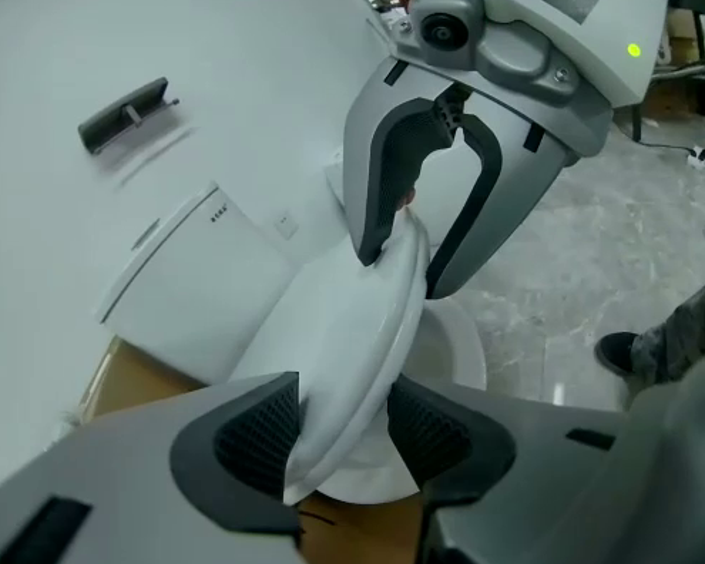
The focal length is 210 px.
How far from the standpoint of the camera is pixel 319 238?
947 millimetres

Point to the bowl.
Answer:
(460, 345)

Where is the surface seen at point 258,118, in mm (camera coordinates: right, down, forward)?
(-375, -645, 676)

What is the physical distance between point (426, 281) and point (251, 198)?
2.534 feet

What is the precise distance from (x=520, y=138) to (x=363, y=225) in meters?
0.095

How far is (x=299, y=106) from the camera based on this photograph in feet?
2.667

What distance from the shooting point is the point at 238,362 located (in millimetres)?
440

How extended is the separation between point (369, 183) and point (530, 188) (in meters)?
0.084

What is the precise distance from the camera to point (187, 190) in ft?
1.752

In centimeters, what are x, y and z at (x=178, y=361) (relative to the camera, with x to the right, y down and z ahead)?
(-35.0, 16.7, 35.5)

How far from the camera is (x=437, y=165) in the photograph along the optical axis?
25.30 inches

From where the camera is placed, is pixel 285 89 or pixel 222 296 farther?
pixel 285 89

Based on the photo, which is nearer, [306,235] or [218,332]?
[218,332]

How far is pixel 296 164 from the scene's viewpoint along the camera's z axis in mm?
833

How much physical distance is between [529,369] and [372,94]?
71.0 cm

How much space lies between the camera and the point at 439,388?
0.065 meters

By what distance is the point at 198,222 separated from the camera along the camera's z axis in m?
0.372
